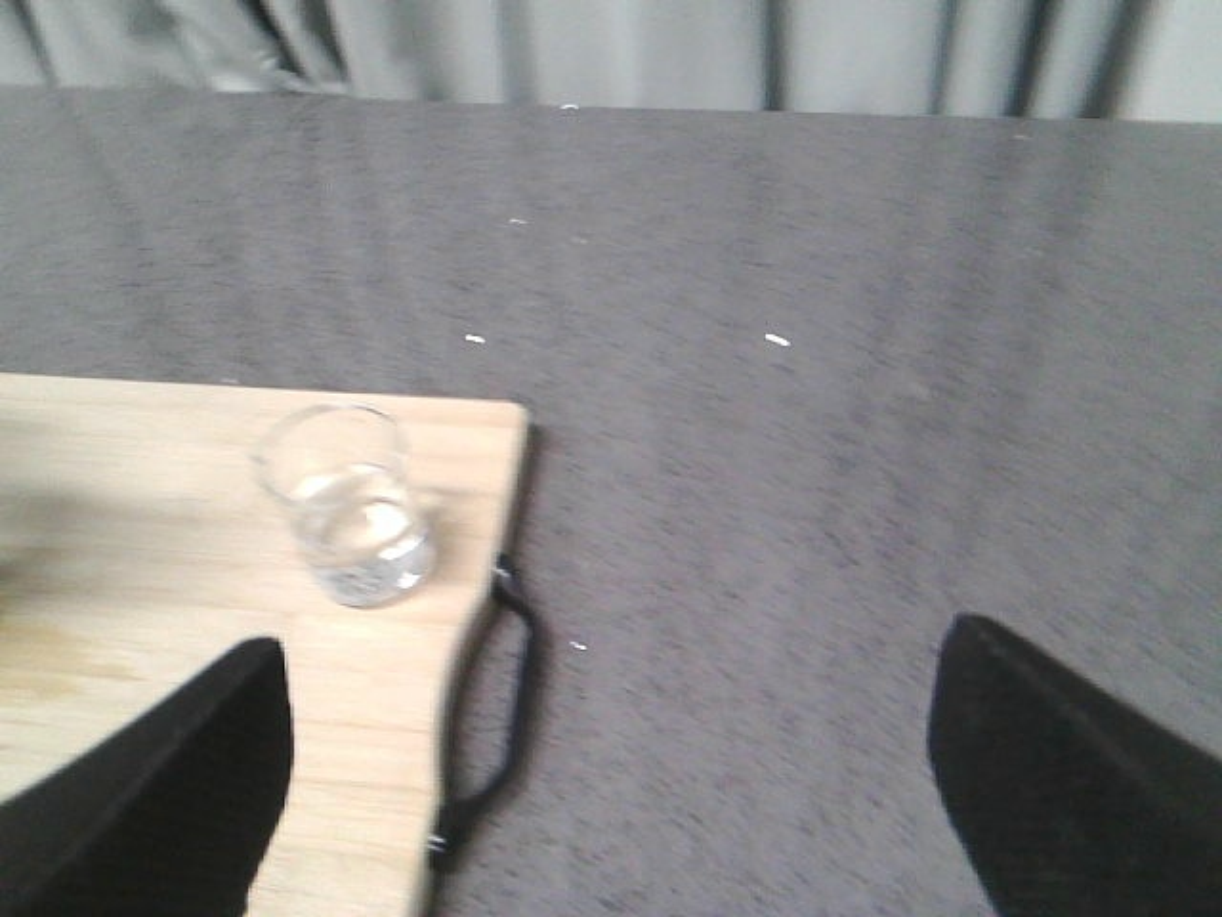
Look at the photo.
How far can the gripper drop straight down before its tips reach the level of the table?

195mm

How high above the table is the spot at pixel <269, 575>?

19mm

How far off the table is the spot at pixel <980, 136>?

0mm

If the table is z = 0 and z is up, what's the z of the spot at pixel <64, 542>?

18mm

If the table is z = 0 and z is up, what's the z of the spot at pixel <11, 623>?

19mm

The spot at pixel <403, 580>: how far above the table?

22mm

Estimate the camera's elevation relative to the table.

300mm

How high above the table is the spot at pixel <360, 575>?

31mm

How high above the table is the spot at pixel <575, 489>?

0mm

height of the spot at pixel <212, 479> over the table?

19mm

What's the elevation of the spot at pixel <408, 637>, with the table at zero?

18mm

